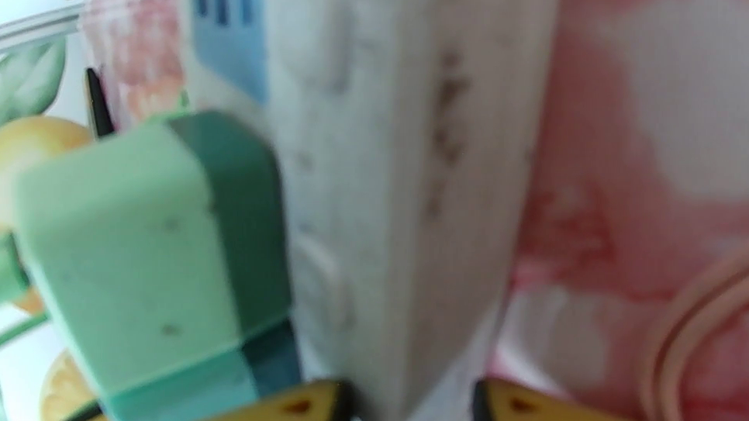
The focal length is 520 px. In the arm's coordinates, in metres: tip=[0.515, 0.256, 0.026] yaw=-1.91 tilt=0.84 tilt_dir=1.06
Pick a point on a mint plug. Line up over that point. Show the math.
Mint plug: at (141, 271)
Spot straight below the gripper: (423, 410)
Gap right in the image ~ -0.021 m
Gap up in the image ~ 0.037 m
Image right, in the arm's axes = (cos(yaw), sin(yaw)) = (cos(-1.91), sin(-1.91)) = (-0.333, -0.943)
Image up, in the arm's axes = (-sin(yaw), cos(yaw)) = (0.943, -0.333)
Move = gap right * image right + gap up * image up = -0.021 * (-0.333, -0.943) + 0.037 * (0.943, -0.333) = (0.042, 0.007) m
Target = tip + move = (0.515, 0.256) + (0.042, 0.007) = (0.557, 0.263) m
Length of the move = sqrt(0.042**2 + 0.007**2) = 0.043 m
Already lined up (within 0.02 m)? 0.043 >= 0.02, so no
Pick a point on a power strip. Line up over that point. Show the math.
Power strip: at (429, 86)
Spot straight below the gripper: (423, 410)
Gap right in the image ~ 0.009 m
Gap up in the image ~ 0.065 m
Image right, in the arm's axes = (cos(yaw), sin(yaw)) = (cos(-1.91), sin(-1.91)) = (-0.333, -0.943)
Image up, in the arm's axes = (-sin(yaw), cos(yaw)) = (0.943, -0.333)
Move = gap right * image right + gap up * image up = 0.009 * (-0.333, -0.943) + 0.065 * (0.943, -0.333) = (0.058, -0.030) m
Target = tip + move = (0.515, 0.256) + (0.058, -0.030) = (0.573, 0.226) m
Length of the move = sqrt(0.058**2 + (-0.030)**2) = 0.065 m
Already lined up (within 0.02 m)? 0.065 >= 0.02, so no
